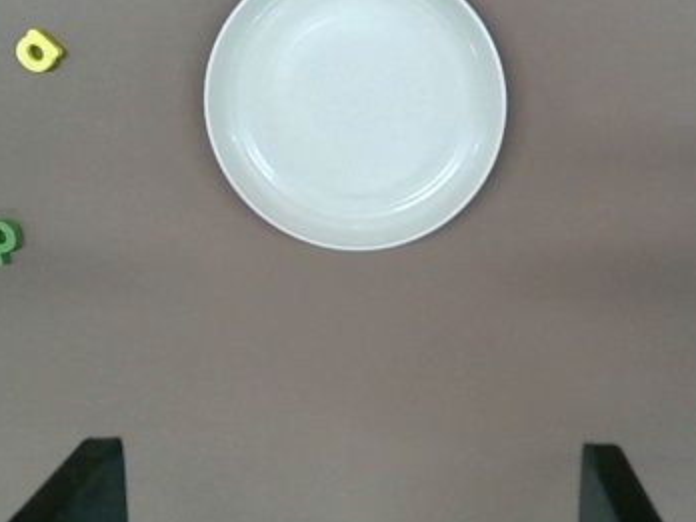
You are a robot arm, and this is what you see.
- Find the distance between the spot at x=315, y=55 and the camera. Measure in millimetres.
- 510 millimetres.
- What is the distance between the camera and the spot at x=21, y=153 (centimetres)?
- 55.9 centimetres.
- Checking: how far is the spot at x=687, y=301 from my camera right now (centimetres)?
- 55.5 centimetres.
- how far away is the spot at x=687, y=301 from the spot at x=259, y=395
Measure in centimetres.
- 32.9 centimetres.
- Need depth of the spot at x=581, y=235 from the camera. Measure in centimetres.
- 54.4 centimetres.
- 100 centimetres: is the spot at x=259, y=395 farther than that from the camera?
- Nope.
